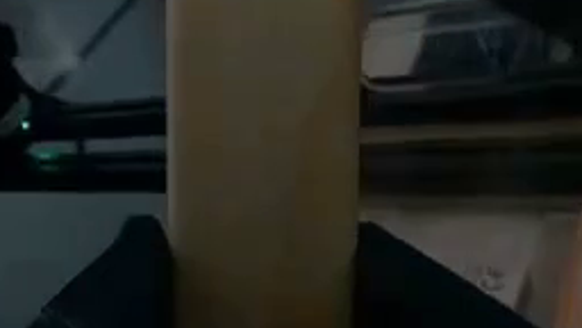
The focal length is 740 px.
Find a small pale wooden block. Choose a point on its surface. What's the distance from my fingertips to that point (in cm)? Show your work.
Where the fingertips would meet: at (259, 250), depth ≈ 10.9 cm
Small pale wooden block: at (260, 37), depth ≈ 9.2 cm
Forward = object depth − fingertip depth = 9.2 − 10.9 = -1.7 cm
Right of the fingertips ≈ -0.2 cm
Down from the fingertips ≈ -2.9 cm
Straight-line distance = √(forward² + right² + down²) = √((-1.7)² + (-0.2)² + (-2.9)²) = 3.4 cm
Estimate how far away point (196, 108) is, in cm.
9.2
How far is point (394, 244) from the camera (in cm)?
9.6
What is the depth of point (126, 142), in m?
0.493
